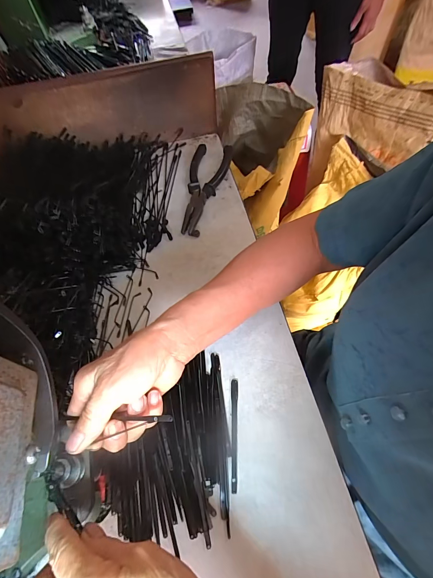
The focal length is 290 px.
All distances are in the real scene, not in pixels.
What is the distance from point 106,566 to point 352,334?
231mm

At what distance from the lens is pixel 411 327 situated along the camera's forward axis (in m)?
0.207

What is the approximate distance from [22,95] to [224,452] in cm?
57.1

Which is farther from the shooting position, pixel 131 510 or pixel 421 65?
pixel 421 65

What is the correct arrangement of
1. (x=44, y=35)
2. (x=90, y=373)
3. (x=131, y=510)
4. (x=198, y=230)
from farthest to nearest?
1. (x=44, y=35)
2. (x=198, y=230)
3. (x=131, y=510)
4. (x=90, y=373)

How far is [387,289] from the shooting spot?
22.7 cm

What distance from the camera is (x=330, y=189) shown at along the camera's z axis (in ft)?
2.916

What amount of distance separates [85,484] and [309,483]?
0.197 meters

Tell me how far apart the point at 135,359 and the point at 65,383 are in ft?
0.470

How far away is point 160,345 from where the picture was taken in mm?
232

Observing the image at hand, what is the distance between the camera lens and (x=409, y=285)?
0.211m

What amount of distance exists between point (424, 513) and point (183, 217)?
409mm

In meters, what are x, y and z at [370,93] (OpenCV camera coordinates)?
(0.424, -0.537, 0.829)

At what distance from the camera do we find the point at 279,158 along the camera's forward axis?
692mm

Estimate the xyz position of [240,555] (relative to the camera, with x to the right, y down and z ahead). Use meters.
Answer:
(0.020, 0.223, 0.235)

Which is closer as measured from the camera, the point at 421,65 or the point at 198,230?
the point at 198,230

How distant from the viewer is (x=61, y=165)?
430 mm

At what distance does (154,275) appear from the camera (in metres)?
0.395

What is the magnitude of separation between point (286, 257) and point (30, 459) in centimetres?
25.7

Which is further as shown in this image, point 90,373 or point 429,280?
point 90,373

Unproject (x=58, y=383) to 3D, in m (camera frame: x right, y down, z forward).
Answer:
(-0.168, 0.101, 0.306)

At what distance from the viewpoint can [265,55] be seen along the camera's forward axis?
5.181ft

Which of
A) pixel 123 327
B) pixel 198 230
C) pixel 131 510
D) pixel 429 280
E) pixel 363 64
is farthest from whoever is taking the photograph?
pixel 363 64
